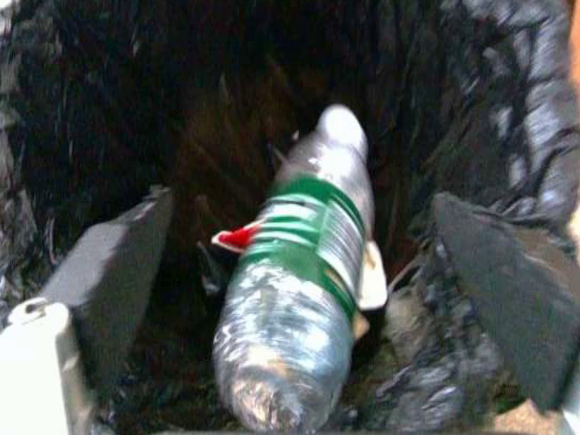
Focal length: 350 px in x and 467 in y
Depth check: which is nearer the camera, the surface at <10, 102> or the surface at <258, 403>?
The surface at <258, 403>.
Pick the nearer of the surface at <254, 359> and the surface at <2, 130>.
The surface at <254, 359>.
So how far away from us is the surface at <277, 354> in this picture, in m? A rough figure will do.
Its depth is about 0.15 m.
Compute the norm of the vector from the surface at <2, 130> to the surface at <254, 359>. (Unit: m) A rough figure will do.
Just about 0.16 m.
